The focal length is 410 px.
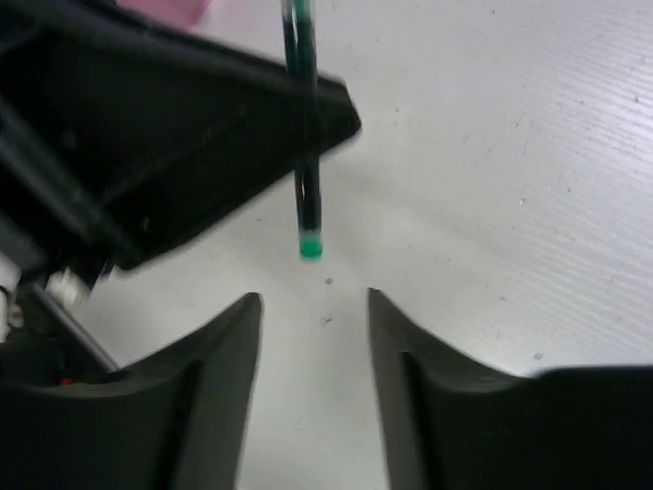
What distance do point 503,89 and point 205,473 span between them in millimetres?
213

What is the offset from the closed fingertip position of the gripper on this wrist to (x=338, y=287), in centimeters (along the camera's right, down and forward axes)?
(1.2, 0.7, 11.7)

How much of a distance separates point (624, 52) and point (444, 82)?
0.081 metres

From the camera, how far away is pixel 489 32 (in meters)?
0.208

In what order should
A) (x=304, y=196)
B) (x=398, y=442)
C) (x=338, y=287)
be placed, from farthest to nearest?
(x=338, y=287), (x=304, y=196), (x=398, y=442)

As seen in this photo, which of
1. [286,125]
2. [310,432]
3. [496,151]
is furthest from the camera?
[310,432]

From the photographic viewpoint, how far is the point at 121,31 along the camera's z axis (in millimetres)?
102

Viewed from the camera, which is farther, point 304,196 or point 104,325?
point 104,325

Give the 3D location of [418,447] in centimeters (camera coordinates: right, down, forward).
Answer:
(1.5, 3.4, 6.8)

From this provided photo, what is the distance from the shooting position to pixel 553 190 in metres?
0.200

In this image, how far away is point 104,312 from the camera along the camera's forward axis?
0.400 metres

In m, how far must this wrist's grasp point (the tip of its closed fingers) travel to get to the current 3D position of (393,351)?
0.060

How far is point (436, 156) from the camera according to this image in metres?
0.227

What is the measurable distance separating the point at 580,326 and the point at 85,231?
217 mm

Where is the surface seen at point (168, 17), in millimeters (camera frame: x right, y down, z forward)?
(-118, -170, 294)

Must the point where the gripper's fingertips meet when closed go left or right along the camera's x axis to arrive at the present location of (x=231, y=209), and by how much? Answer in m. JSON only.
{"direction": "left", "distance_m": 0.025}

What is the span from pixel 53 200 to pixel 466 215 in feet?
0.620

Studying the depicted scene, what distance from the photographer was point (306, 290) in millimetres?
278

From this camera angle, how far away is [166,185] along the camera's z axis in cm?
11.8

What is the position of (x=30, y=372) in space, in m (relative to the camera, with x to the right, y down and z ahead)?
(-0.297, 0.124, 0.397)

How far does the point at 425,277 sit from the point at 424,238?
0.023 meters

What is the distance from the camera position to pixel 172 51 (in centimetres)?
10.4

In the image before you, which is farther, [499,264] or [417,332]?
[499,264]

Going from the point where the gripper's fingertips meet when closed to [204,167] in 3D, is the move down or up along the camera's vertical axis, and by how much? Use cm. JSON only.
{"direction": "up", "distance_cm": 4.3}

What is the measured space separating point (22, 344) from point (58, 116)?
40.3cm

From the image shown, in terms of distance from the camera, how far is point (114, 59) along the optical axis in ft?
0.332

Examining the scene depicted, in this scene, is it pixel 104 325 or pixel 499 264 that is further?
pixel 104 325
